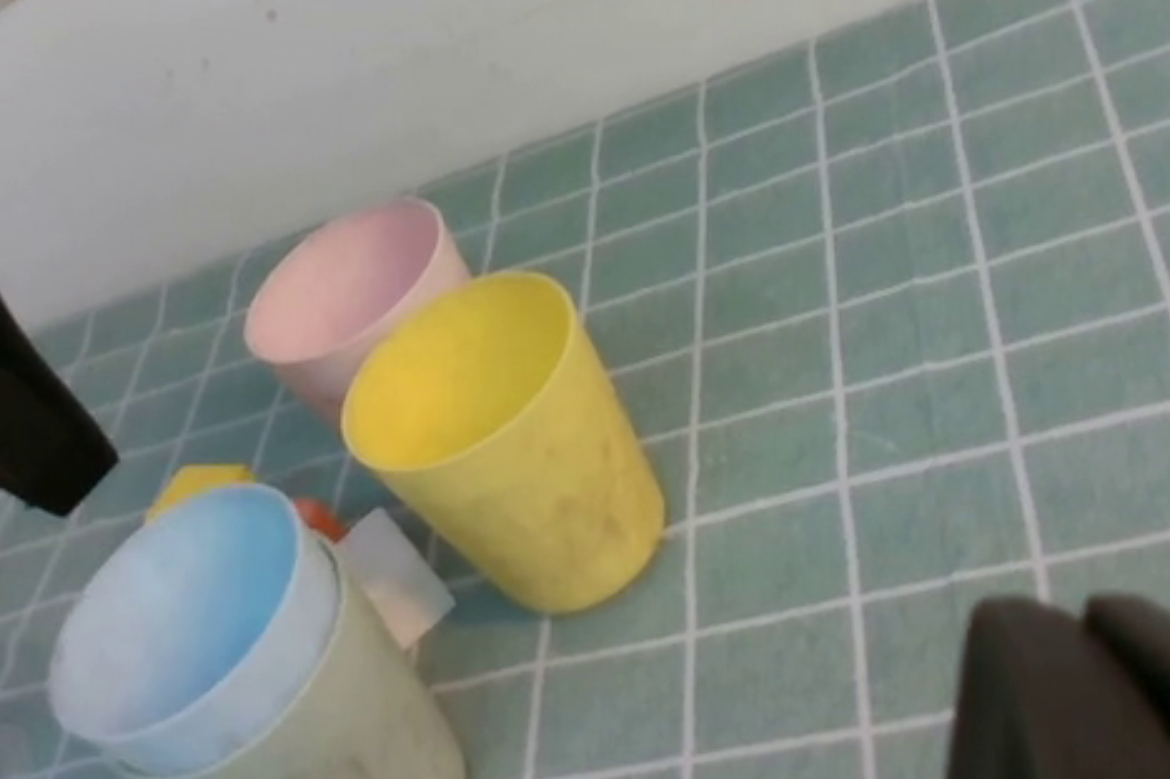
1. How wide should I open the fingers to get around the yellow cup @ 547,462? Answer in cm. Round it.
7 centimeters.
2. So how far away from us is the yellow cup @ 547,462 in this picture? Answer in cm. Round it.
43 centimeters.
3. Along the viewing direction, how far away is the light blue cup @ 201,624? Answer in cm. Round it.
43 centimeters.
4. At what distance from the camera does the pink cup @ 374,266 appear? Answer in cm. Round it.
57 centimeters.
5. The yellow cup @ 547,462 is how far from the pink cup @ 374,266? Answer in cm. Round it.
16 centimeters.
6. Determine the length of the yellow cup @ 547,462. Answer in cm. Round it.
11 centimeters.
